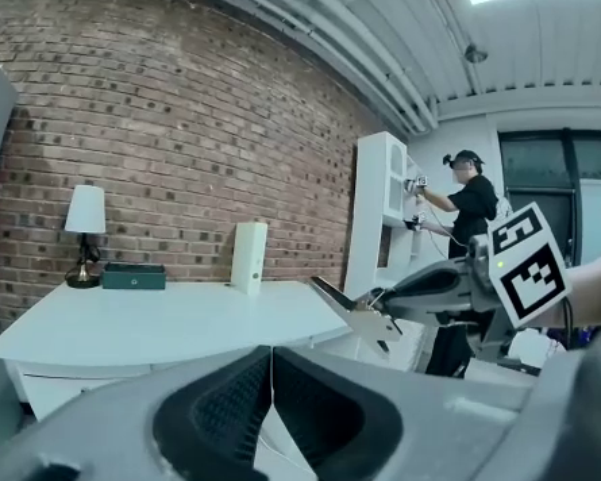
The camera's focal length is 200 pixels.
Query: Of the surface at (187, 177) and the surface at (368, 126), which lies nearer to the camera?
Result: Of the surface at (187, 177) and the surface at (368, 126), the one in front from the camera's view is the surface at (187, 177).
Query: Point to the desk.
Result: (162, 311)
Query: What is the distance between the camera and the surface at (80, 257) (meters)?
Result: Along the camera's viewing axis, the surface at (80, 257) is 0.514 metres out.
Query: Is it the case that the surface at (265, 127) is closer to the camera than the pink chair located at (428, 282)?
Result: I don't see a pink chair.
